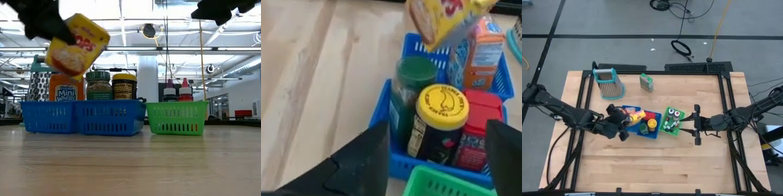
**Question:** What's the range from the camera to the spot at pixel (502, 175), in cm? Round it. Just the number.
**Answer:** 9

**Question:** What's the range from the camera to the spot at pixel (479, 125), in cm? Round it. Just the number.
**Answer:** 29

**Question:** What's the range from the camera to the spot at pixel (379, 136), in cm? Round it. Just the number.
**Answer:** 9

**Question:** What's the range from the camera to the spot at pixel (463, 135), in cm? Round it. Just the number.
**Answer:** 30

